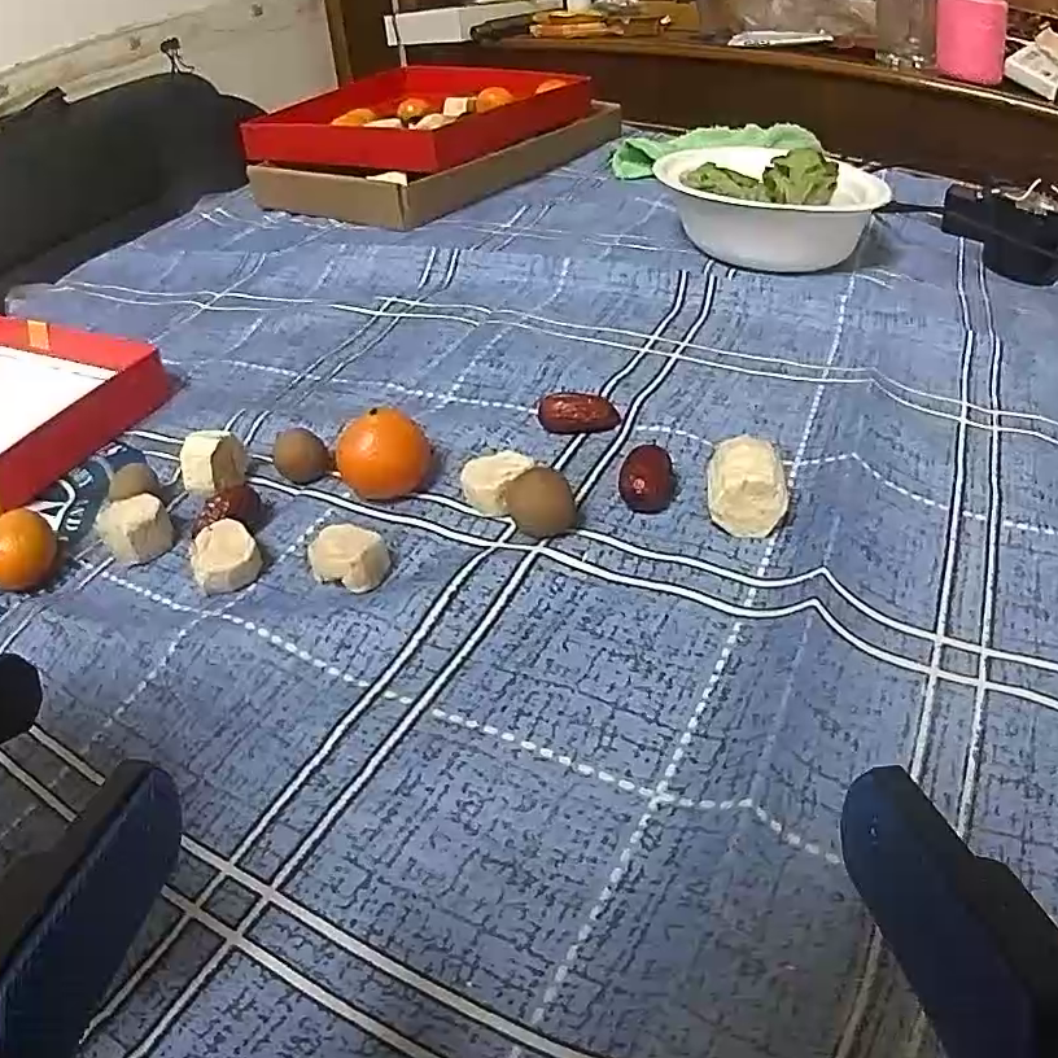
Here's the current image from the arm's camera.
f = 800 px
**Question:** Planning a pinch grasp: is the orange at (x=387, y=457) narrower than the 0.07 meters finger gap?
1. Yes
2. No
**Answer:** 1

